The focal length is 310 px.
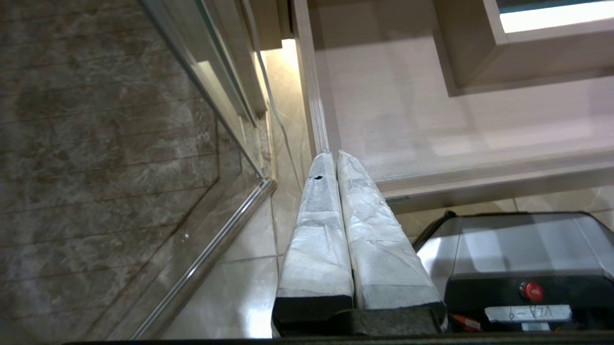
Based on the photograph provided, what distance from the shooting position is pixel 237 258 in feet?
2.066

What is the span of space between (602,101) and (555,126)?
9.3cm

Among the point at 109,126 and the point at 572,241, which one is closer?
the point at 572,241

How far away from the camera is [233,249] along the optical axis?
0.636 metres

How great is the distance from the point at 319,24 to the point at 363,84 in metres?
0.128

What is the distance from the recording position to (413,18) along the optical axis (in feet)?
1.699

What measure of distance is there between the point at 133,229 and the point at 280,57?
1.686 feet

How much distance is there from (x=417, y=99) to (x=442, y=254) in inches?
9.23

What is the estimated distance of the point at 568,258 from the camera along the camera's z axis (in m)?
0.426

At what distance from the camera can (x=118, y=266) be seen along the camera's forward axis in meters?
0.600

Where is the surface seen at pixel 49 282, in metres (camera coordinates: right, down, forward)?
(-0.470, 0.199, 0.596)

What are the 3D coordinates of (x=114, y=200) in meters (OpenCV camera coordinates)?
(-0.374, 0.048, 0.638)

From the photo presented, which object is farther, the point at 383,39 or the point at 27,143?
the point at 27,143

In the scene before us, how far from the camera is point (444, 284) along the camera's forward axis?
41.6cm

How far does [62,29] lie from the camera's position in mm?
748

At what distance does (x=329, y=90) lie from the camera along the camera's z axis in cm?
48.4

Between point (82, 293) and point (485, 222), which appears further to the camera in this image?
point (82, 293)

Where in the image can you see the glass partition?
(144,168)
